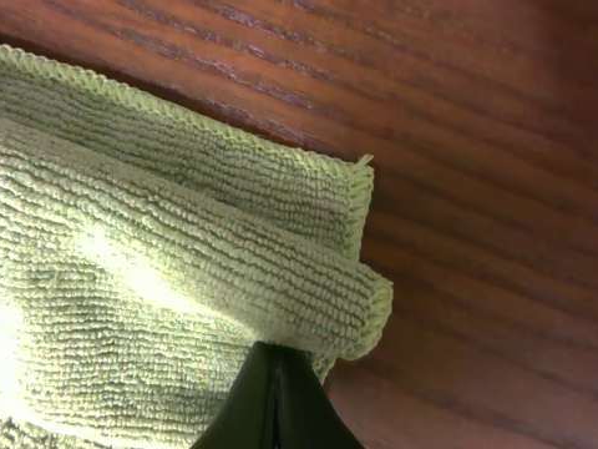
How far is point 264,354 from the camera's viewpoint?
3.27 inches

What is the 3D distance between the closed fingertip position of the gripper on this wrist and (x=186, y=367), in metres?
0.020

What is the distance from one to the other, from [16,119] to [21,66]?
12 millimetres

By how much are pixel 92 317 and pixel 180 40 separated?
66 mm

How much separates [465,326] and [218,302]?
57mm

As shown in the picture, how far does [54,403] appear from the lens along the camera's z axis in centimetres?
9.4

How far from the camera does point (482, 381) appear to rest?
0.099 m

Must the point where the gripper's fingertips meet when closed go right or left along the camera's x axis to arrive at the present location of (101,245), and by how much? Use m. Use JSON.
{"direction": "left", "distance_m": 0.035}

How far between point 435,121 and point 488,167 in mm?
15

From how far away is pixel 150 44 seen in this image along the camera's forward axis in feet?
0.291

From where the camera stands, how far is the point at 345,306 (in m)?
0.082

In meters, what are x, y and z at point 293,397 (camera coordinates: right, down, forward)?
(-0.001, 0.028, 0.066)

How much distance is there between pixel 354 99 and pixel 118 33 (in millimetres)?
55

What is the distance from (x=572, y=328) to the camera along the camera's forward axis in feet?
0.312

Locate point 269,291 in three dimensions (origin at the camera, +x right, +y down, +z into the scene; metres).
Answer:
(-0.006, 0.013, 0.081)

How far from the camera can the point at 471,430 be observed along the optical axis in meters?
0.101

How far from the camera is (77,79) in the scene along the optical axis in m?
0.090

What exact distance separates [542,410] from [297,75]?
9.6cm

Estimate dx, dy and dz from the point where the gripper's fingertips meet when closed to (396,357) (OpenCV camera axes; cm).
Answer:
(3.0, -0.3, 0.4)

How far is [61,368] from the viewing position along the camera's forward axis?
9.3 cm

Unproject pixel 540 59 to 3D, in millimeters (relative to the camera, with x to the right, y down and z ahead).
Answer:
(49, -34, 85)
